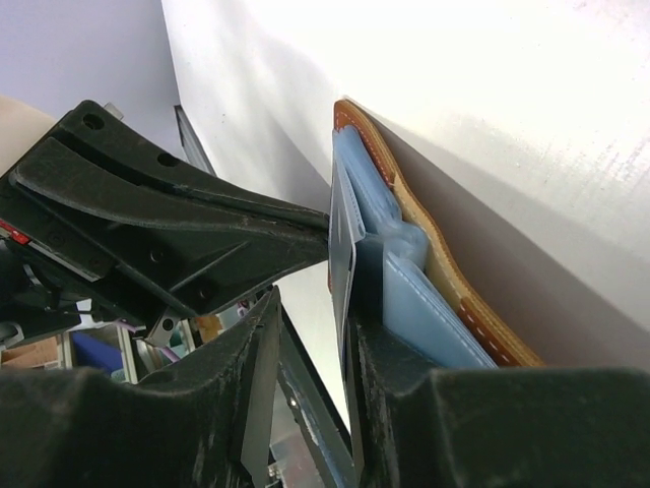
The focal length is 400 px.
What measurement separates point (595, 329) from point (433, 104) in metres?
0.066

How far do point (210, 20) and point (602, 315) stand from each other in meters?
0.311

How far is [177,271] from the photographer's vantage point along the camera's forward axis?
0.611ft

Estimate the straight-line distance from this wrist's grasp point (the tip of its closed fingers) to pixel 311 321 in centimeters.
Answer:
12.5

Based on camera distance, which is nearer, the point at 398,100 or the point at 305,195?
the point at 398,100

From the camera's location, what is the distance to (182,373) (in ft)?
0.243

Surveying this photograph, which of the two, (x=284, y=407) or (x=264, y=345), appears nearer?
(x=264, y=345)

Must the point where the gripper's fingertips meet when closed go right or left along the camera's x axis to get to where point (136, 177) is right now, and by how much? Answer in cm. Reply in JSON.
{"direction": "left", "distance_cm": 7.5}

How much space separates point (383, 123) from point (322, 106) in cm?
4.5

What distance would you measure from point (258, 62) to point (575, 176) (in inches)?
7.53

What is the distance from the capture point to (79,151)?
0.538 feet

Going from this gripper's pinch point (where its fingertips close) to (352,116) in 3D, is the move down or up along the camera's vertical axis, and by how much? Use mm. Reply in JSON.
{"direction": "up", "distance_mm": 65}

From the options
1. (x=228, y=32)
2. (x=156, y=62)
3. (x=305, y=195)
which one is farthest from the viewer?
(x=156, y=62)

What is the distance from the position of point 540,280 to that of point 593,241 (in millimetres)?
16

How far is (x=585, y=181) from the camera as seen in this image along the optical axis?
0.074 metres

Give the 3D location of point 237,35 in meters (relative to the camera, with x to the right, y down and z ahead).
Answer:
(-0.056, -0.130, 0.244)

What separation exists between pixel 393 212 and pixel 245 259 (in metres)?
0.087

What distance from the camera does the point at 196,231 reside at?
0.559 feet

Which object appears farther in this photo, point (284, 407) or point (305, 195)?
point (284, 407)

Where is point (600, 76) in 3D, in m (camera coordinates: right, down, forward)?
(0.047, -0.029, 0.067)

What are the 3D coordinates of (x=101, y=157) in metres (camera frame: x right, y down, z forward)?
(-0.094, -0.037, 0.164)

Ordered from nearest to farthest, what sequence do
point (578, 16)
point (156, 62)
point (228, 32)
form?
point (578, 16), point (228, 32), point (156, 62)

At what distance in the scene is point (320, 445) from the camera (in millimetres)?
349

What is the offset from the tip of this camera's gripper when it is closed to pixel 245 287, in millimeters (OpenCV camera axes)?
(-33, 0, 42)

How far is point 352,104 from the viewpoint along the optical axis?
0.466ft

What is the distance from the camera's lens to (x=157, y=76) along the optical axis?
57.7cm

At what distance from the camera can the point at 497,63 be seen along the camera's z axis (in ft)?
0.278
